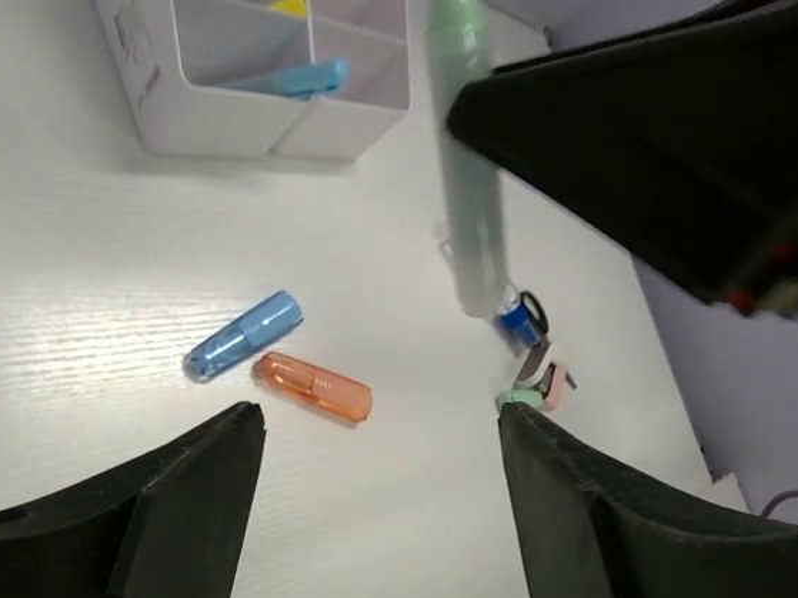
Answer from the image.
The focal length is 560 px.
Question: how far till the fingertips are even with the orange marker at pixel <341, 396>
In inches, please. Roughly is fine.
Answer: 5in

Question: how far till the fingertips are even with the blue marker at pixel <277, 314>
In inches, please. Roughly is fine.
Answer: 7in

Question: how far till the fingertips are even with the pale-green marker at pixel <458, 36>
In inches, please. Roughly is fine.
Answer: 2in

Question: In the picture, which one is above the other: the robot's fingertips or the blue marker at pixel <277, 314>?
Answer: the blue marker at pixel <277, 314>

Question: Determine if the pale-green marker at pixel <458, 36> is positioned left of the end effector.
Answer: no

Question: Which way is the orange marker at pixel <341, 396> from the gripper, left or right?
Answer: left

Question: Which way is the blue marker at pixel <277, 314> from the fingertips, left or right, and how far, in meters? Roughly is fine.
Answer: 0.07m to the left

